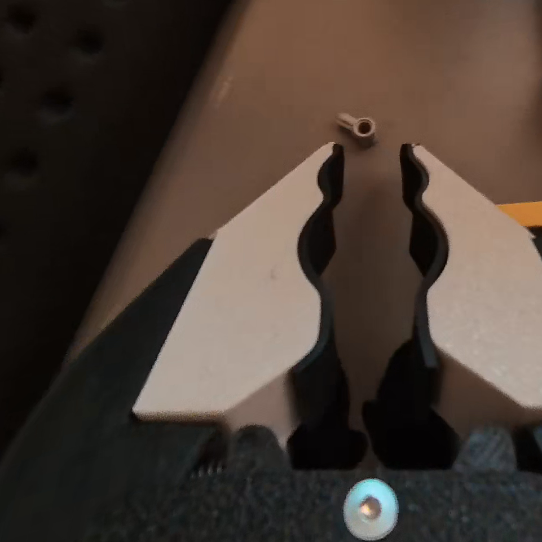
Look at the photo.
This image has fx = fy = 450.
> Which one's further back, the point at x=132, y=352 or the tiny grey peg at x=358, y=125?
The tiny grey peg at x=358, y=125
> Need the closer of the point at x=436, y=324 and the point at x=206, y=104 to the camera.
The point at x=436, y=324
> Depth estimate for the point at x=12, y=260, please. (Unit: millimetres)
156 millimeters
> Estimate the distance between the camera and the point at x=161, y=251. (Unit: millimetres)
168 millimeters
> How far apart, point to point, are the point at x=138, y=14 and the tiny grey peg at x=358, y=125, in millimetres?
81 millimeters
